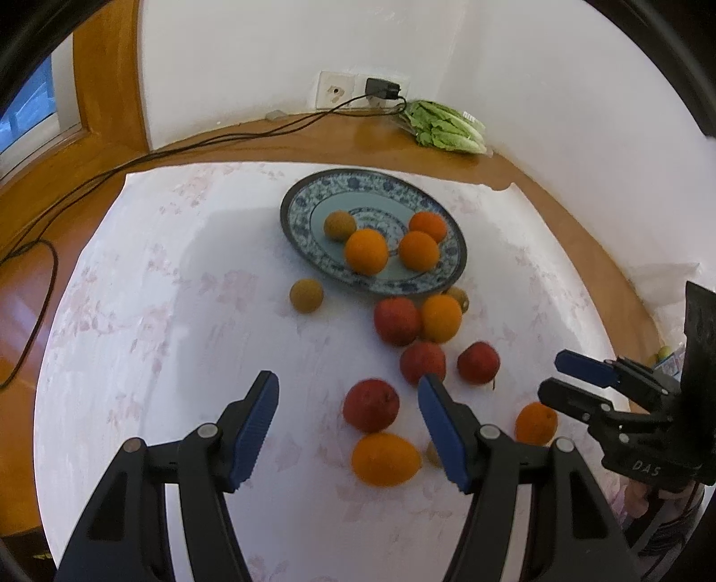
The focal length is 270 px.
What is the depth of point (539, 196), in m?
0.470
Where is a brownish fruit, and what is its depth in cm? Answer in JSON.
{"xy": [305, 296], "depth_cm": 18.0}
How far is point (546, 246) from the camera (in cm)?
31.8
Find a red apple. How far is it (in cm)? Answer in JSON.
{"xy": [397, 320], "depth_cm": 17.4}
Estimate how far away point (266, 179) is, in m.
0.277
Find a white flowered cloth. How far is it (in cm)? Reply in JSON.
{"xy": [179, 314], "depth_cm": 17.0}
